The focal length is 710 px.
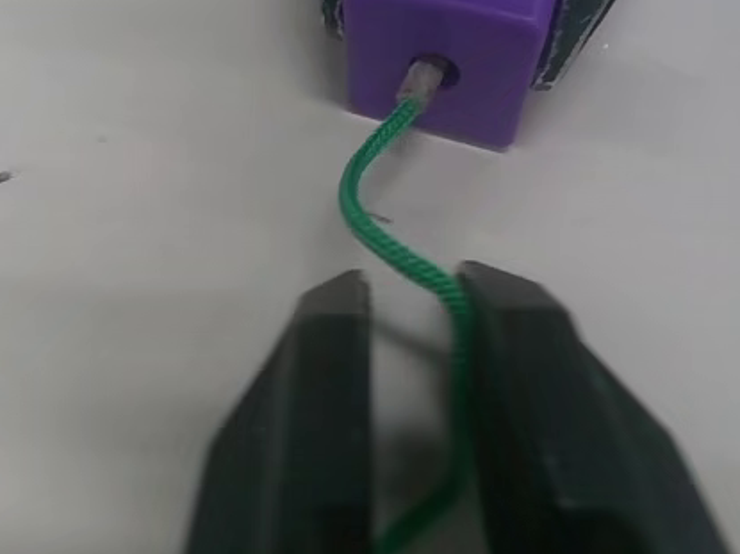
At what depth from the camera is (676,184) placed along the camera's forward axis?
0.380 ft

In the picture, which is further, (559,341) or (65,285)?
(65,285)

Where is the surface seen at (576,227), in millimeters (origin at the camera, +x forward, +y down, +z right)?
(112, -8, 32)

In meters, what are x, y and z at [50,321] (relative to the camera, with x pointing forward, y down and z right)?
(0.103, 0.006, -0.047)

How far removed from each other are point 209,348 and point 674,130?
85 mm

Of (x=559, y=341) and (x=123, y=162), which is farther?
(x=123, y=162)

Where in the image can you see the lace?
(411,262)

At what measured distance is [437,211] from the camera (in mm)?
111

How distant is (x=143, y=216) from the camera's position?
0.11 m

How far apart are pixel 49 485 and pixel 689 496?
7.6cm

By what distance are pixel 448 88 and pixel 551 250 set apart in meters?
0.03

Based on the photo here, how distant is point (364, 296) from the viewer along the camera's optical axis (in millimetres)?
87

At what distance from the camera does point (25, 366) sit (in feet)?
0.33

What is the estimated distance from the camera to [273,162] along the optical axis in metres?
0.12

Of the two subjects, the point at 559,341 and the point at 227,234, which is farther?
the point at 227,234

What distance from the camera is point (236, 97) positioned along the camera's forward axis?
0.12 metres

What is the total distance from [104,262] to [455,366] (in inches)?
2.17

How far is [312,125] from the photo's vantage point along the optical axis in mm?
118
